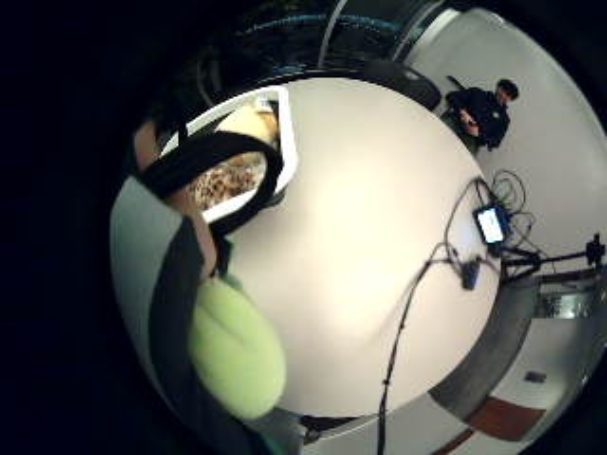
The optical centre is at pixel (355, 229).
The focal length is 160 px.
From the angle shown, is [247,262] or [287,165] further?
[247,262]

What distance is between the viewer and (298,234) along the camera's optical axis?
295 mm

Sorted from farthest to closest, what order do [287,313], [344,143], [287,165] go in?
[344,143] > [287,313] > [287,165]

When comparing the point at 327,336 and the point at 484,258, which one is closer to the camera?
the point at 327,336

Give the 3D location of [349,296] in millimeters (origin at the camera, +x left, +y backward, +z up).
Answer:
(12, -292, -134)

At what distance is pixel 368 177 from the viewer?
14.21 inches

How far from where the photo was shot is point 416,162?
417mm

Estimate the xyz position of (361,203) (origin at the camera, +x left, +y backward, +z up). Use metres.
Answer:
(-0.012, -0.340, 0.056)

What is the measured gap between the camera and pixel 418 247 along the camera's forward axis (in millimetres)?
353

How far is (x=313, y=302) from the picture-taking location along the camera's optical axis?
0.272 meters

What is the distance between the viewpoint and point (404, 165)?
1.311 ft

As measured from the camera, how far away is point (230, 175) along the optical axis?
20.6 centimetres

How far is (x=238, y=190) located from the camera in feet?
0.710

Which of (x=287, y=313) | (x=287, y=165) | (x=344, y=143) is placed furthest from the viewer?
(x=344, y=143)

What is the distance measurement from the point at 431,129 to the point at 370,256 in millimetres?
564

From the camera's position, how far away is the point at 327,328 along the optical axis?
0.266 meters

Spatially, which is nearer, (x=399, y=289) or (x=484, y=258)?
(x=399, y=289)

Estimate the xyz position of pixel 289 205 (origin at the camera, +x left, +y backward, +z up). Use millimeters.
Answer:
(139, -302, 49)

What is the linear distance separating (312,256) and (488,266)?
582 millimetres

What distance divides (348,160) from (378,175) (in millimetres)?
84

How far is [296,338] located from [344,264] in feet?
0.611

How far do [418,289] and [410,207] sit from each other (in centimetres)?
20.0

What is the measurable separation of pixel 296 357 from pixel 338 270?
217 mm
